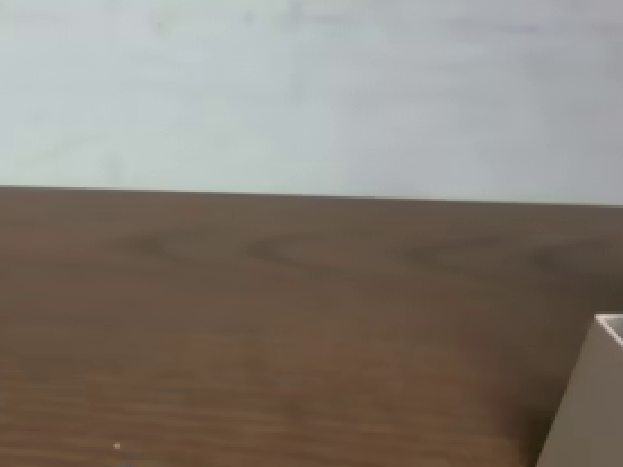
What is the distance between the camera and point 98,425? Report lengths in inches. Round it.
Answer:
Maybe 14 inches.
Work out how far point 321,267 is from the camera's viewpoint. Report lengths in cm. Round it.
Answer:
Close to 52 centimeters.
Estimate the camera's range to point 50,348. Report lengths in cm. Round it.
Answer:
Somewhere near 40 centimeters.
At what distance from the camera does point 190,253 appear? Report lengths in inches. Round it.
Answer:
Point 190,253 sits about 21 inches away.
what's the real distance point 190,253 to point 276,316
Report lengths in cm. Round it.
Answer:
Close to 10 centimeters.
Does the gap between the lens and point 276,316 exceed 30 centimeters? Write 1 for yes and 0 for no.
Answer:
1
